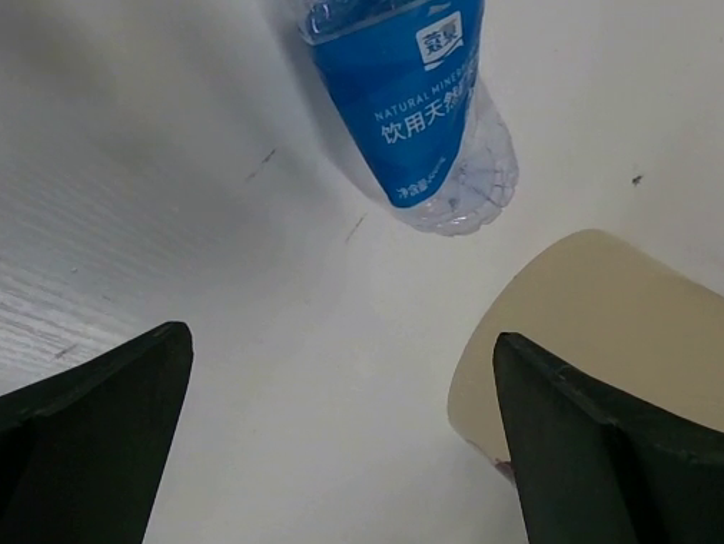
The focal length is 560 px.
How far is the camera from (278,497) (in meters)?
0.35

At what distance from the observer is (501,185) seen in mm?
231

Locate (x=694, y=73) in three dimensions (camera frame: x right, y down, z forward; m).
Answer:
(0.236, -0.140, 0.394)

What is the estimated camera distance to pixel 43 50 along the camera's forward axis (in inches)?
6.21

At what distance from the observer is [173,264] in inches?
8.59

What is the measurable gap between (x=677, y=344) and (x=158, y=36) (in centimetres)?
31.7

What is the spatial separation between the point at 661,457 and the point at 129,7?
175mm

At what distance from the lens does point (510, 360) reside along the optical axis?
0.434ft

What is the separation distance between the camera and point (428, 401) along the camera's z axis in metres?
0.40

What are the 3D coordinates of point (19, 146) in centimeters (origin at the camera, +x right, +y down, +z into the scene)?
(-10.2, -3.7, 16.6)

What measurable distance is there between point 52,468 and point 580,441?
8.2 centimetres

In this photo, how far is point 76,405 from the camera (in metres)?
0.09

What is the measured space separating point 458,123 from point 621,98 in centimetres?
21.2

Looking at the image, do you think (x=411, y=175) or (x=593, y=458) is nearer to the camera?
(x=593, y=458)

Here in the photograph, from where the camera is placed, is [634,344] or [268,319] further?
[634,344]

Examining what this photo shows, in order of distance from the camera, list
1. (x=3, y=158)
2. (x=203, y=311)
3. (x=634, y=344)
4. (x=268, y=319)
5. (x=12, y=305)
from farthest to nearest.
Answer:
(x=634, y=344) > (x=268, y=319) > (x=203, y=311) > (x=12, y=305) > (x=3, y=158)

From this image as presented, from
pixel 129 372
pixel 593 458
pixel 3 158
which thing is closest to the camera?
pixel 593 458

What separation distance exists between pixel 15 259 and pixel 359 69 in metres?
0.13

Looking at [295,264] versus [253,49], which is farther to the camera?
[295,264]

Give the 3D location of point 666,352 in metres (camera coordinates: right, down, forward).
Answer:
(0.179, 0.048, 0.329)

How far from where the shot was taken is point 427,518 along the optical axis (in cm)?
52.0

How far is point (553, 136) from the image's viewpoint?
1.076 feet

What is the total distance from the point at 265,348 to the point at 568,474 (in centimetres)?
19.6
